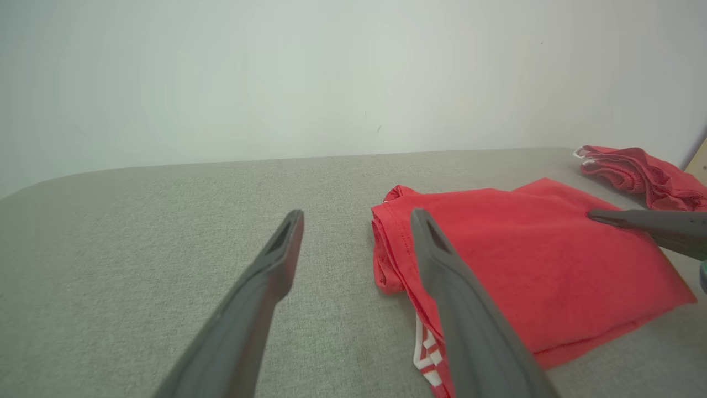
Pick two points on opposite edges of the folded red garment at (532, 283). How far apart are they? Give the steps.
Actual span ~ 16.3 cm
Endpoints: (488, 188), (568, 361)
Span in the image = sqrt((568 - 488)**2 + (361 - 188)**2) = 191 px
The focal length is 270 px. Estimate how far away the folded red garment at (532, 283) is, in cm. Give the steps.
Distance = focal length * actual span / span in the image = 270 * 16.3 / 191 = 23.0 cm
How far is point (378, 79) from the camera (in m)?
0.548
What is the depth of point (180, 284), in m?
0.207
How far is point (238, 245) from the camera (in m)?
0.244
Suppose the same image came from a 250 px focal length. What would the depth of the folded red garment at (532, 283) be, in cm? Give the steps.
Distance = focal length * actual span / span in the image = 250 * 16.3 / 191 = 21.3 cm
